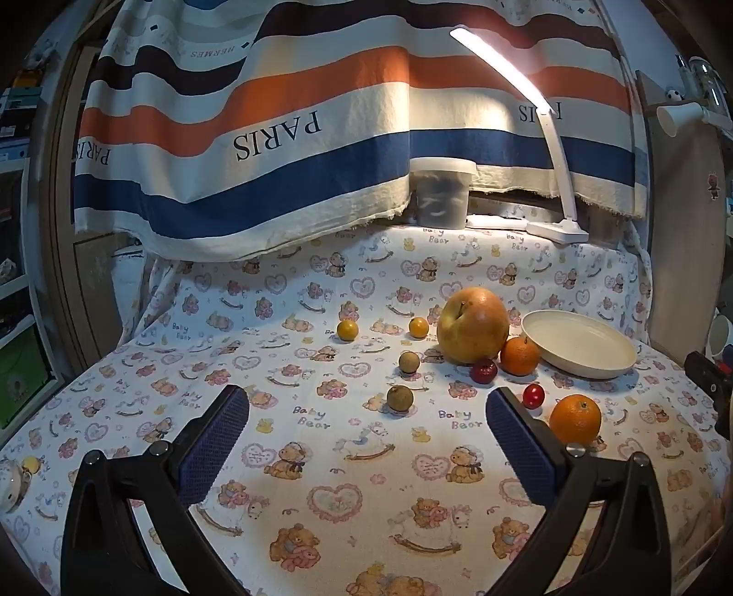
point 549,250 distance to camera (centimeters): 37.5
the bear-printed white tablecloth near 329,500 depth estimate (centimeters): 15.3
measured depth of point 192,135 (centimeters): 30.0
